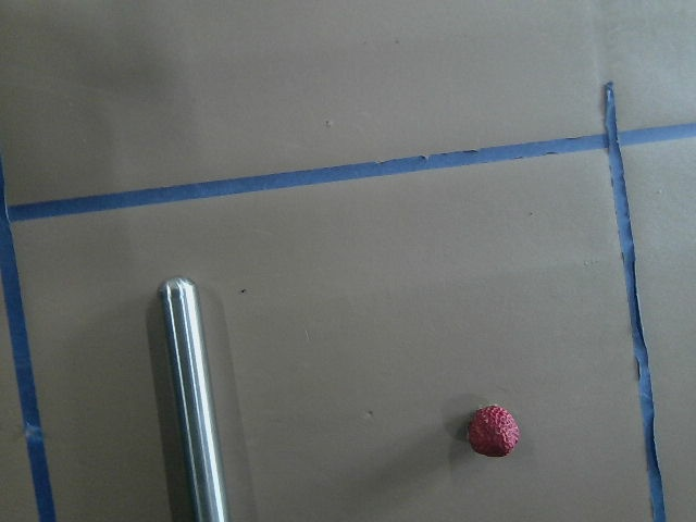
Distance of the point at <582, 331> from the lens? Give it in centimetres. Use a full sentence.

The distance between the lens and the point at <582, 331> is 34.7 centimetres.

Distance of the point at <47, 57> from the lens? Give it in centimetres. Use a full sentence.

The distance between the lens and the point at <47, 57> is 30.6 centimetres.

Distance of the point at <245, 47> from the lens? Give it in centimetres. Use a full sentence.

The distance between the lens and the point at <245, 47> is 32.1 centimetres.

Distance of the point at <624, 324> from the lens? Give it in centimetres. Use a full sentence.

The distance between the lens and the point at <624, 324> is 35.2 centimetres.

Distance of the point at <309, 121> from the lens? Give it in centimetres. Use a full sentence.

The distance between the lens and the point at <309, 121> is 32.5 centimetres.

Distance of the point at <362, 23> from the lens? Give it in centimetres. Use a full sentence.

The distance between the lens and the point at <362, 23> is 33.0 centimetres.

